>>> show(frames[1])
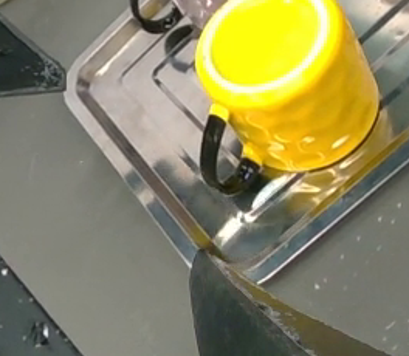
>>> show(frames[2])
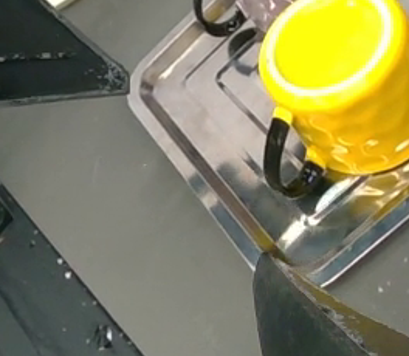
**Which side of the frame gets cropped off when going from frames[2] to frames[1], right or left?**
left

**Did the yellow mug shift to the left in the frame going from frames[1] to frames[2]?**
no

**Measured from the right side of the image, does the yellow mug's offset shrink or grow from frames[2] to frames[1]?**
grow

